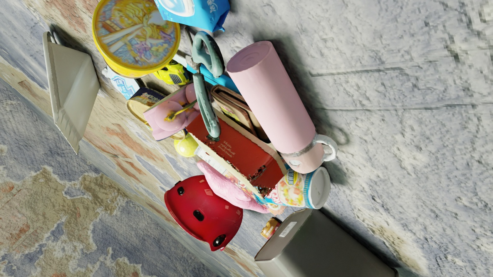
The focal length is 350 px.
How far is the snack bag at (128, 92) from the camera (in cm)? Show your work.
Edges: (102, 69), (151, 129)
Physical span parallel to the image plane ≈ 18.3 cm
Span in pixels = sqrt((151 - 102)^2 + (129 - 69)^2) = 77 px
Depth = focal length * physical span / span in pixels = 350 * 18.3 / 77 = 83.2 cm
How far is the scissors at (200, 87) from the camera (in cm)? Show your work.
Edges: (195, 34), (219, 135)
Physical span parallel to the image plane ≈ 14.5 cm
Span in pixels = sqrt((219 - 195)^2 + (135 - 34)^2) = 104 px
Depth = focal length * physical span / span in pixels = 350 * 14.5 / 104 = 48.8 cm
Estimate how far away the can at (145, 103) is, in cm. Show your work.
Edges: (134, 93), (185, 136)
Physical span parallel to the image plane ≈ 14.4 cm
Span in pixels = sqrt((185 - 134)^2 + (136 - 93)^2) = 67 px
Depth = focal length * physical span / span in pixels = 350 * 14.4 / 67 = 75.2 cm
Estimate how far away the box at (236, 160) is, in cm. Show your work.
Edges: (197, 115), (276, 184)
Physical span parallel to the image plane ≈ 17.2 cm
Span in pixels = sqrt((276 - 197)^2 + (184 - 115)^2) = 105 px
Depth = focal length * physical span / span in pixels = 350 * 17.2 / 105 = 57.3 cm
